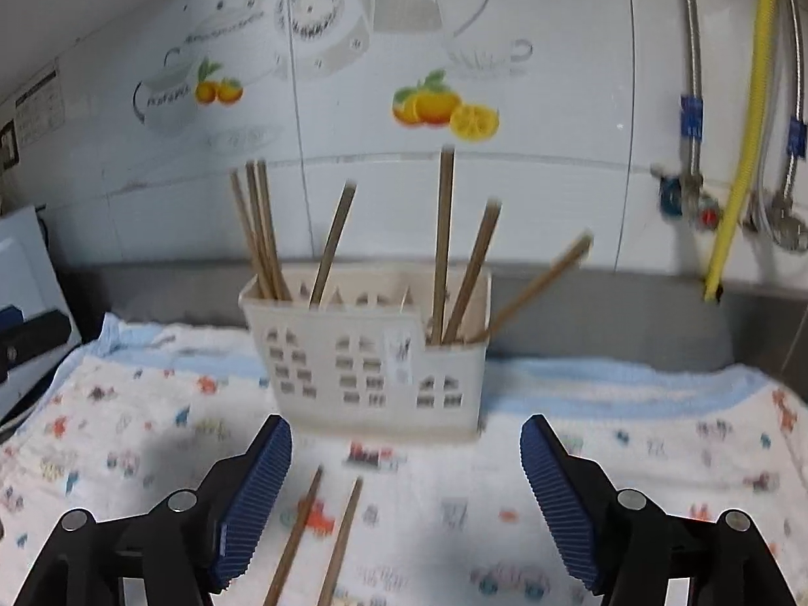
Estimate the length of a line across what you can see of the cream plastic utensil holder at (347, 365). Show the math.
Actual span: about 14.5 cm
Edges: (361, 430), (363, 264)
Span in the image = sqrt((363 - 361)^2 + (430 - 264)^2) = 166 px
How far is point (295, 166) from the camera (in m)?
0.392
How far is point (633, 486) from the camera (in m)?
0.281
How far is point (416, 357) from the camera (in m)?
0.298
